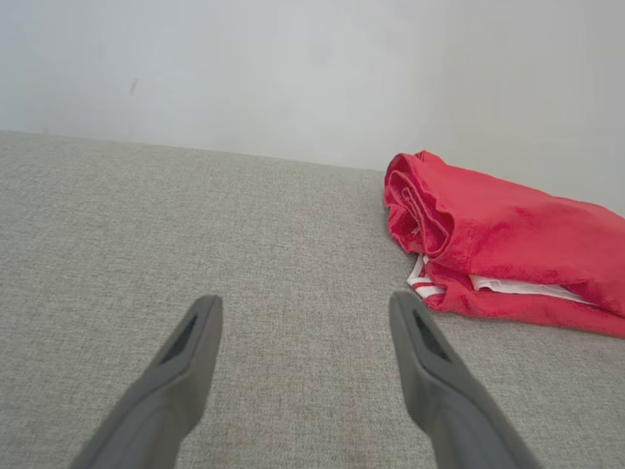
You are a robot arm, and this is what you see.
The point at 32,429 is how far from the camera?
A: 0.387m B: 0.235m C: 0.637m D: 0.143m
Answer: D
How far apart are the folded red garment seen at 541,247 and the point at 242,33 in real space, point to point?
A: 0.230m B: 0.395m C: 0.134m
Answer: B
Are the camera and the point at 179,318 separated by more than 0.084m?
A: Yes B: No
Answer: A
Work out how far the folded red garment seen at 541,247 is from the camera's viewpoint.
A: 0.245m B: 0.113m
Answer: A
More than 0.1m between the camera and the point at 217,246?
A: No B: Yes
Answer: B
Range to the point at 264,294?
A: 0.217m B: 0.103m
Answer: A
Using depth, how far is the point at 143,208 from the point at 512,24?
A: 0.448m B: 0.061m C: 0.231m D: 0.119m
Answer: A
